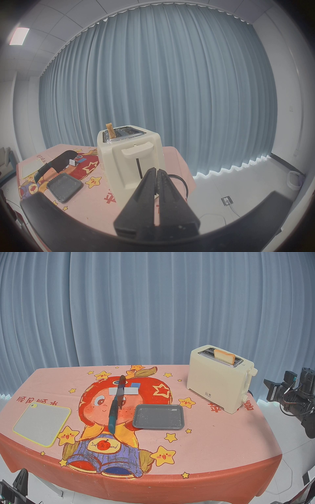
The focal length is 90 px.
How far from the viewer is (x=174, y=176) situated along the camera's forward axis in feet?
0.77

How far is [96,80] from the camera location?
0.94m

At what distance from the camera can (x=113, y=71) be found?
0.89m

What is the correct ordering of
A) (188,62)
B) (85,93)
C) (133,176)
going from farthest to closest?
(85,93) > (188,62) > (133,176)

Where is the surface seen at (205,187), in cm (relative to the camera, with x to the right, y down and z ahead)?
(60.7, 77.2, 83.4)

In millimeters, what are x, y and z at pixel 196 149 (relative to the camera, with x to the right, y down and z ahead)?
(492, 302, 991)

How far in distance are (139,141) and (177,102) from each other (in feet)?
2.80

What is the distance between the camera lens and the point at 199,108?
898 millimetres

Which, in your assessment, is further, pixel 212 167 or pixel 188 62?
pixel 212 167

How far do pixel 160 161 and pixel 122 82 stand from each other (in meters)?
1.03

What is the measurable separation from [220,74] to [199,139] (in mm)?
842

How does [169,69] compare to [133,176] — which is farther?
[169,69]

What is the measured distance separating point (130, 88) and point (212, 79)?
963mm

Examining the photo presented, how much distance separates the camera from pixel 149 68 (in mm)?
888

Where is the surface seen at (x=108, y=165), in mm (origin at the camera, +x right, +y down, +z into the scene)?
(-76, 61, 113)

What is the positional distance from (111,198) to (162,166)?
0.17 meters

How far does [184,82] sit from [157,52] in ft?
1.55

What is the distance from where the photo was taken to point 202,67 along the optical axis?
804mm

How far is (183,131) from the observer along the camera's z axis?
965 millimetres

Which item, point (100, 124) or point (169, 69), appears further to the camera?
point (100, 124)

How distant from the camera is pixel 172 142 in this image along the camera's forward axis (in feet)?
3.36

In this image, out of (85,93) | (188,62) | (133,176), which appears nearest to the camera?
(133,176)

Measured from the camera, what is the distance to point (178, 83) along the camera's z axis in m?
0.86
